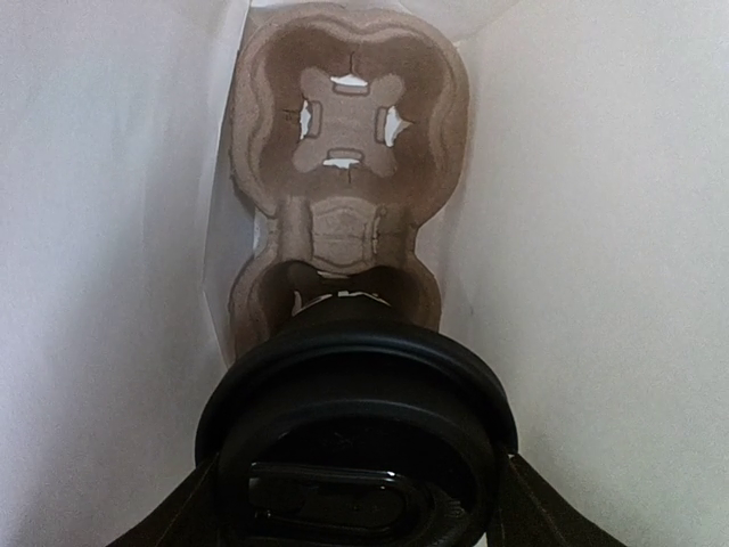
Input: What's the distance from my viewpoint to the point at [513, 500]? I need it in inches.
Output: 2.7
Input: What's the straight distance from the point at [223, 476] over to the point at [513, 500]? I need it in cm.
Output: 6.1
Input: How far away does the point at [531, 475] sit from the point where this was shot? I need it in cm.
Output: 7.0
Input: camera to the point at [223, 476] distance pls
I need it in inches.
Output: 2.9
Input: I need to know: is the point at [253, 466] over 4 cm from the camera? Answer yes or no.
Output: Yes.
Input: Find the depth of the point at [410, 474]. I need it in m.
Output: 0.075
